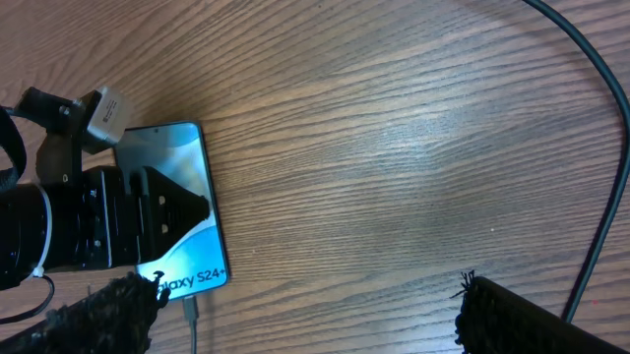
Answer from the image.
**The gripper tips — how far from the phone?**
244 millimeters

